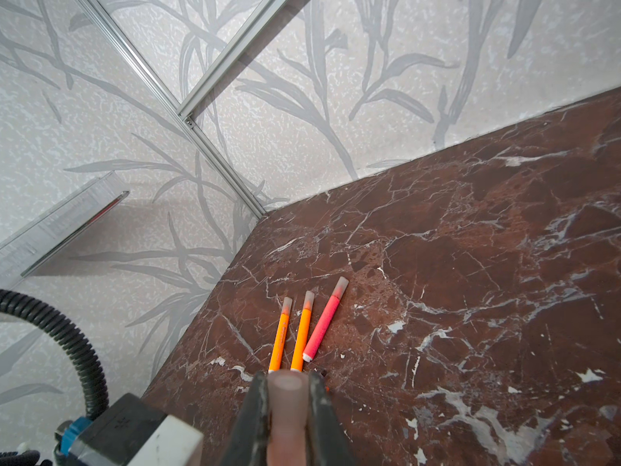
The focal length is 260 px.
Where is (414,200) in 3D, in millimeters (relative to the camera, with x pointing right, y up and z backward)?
(180, 52, -487)

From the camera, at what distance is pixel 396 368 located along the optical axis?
0.993ft

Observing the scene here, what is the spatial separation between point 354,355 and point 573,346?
0.198 m

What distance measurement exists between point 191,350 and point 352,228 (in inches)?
17.25

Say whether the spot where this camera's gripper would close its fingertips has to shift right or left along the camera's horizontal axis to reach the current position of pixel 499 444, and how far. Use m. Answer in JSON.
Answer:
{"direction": "right", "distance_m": 0.158}

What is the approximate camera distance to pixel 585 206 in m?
0.317

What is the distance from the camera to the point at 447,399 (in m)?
0.258

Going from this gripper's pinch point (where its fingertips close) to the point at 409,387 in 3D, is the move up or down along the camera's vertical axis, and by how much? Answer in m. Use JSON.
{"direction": "down", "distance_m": 0.098}

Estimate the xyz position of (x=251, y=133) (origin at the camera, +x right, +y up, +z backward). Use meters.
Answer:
(-0.176, 0.268, -0.748)

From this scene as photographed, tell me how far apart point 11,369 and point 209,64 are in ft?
2.481

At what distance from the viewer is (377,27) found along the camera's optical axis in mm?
491

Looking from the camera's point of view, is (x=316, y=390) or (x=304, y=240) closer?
(x=316, y=390)

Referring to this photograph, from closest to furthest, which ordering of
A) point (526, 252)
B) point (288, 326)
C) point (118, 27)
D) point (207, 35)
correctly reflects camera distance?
point (526, 252) → point (288, 326) → point (207, 35) → point (118, 27)

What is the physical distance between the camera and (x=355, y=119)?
0.614 metres

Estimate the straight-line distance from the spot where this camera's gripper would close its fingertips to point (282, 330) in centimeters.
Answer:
35.5

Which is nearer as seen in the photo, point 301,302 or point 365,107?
point 301,302

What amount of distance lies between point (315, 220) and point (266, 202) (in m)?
0.324

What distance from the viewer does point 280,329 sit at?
433 millimetres

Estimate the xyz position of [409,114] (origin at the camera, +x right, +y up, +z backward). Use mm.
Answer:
(200, 228, -567)

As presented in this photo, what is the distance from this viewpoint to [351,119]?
61.8 centimetres

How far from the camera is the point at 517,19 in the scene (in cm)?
43.0

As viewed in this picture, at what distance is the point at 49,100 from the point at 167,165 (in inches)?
11.02

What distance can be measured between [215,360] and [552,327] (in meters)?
0.492

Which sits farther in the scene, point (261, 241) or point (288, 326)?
point (261, 241)

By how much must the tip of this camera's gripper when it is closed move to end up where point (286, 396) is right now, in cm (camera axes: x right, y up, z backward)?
(0.4, 0.5, 1.5)

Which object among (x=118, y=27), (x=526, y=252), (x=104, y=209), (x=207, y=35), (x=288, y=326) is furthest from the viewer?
(x=118, y=27)

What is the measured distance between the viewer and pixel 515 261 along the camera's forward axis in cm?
31.6
